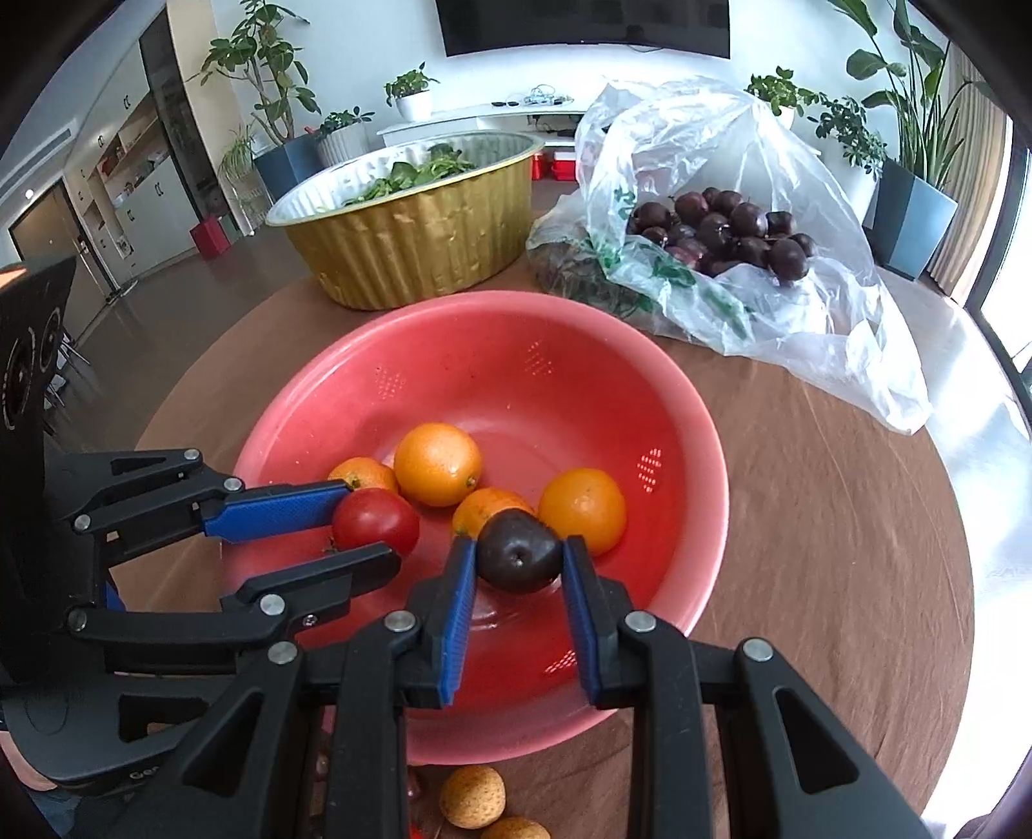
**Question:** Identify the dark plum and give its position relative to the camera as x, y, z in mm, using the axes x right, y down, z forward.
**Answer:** (0, 32, 111)

